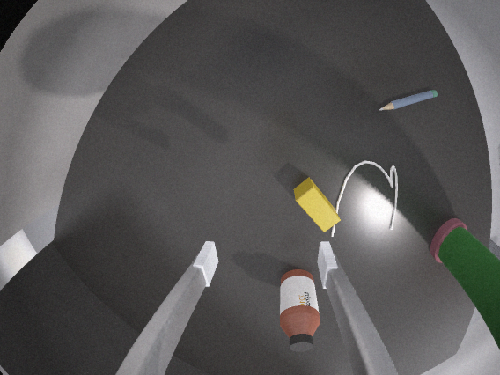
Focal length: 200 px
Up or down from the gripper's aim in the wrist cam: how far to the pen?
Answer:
Up by 12.7 centimetres.
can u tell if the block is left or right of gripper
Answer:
Right.
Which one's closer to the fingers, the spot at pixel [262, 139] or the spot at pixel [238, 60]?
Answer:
The spot at pixel [262, 139].
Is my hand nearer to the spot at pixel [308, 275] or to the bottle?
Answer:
The bottle.
